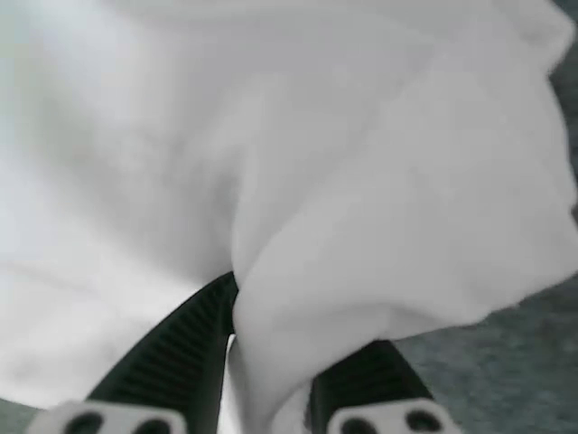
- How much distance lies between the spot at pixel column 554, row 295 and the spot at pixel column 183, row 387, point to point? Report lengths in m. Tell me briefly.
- Best guess: 0.116m.
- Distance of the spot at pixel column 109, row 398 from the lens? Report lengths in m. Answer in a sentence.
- I'd say 0.093m.
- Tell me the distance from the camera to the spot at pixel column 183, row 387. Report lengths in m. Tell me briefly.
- About 0.101m.
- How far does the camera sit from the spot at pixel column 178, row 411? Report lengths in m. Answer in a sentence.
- It's 0.094m away.
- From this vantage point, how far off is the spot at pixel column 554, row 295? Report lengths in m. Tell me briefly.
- About 0.131m from the camera.
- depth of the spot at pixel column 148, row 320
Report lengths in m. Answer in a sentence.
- The spot at pixel column 148, row 320 sits about 0.178m away.
